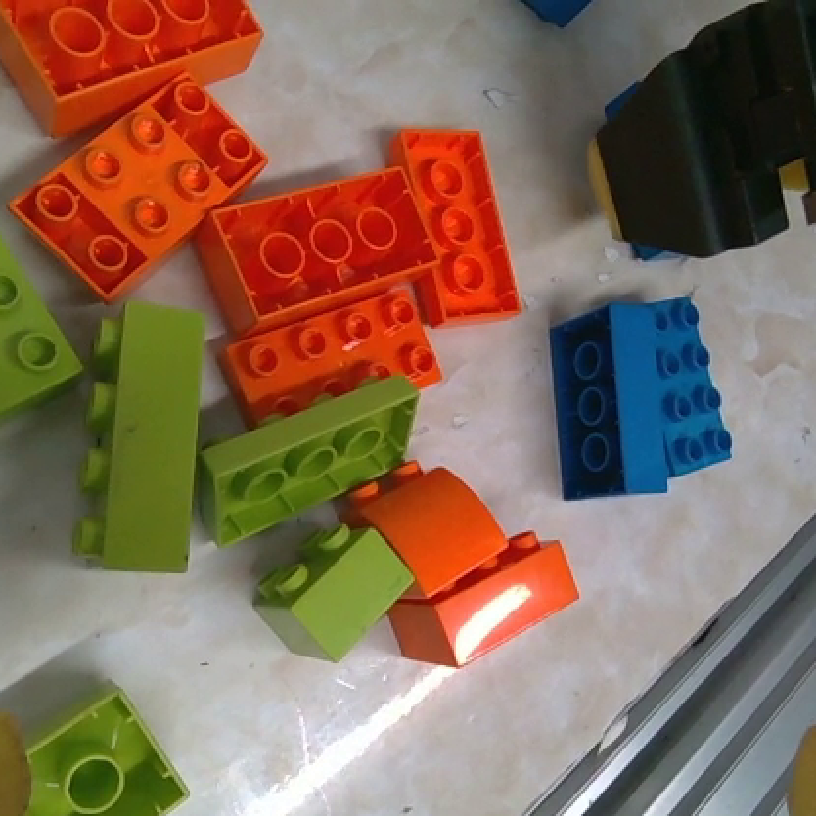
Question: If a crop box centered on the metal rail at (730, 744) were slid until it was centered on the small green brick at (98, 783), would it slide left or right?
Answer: Left.

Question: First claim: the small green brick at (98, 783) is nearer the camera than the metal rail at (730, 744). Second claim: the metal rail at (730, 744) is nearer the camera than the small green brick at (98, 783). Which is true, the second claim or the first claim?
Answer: The first claim.

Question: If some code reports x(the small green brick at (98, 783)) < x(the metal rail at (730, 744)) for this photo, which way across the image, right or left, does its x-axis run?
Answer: Right.

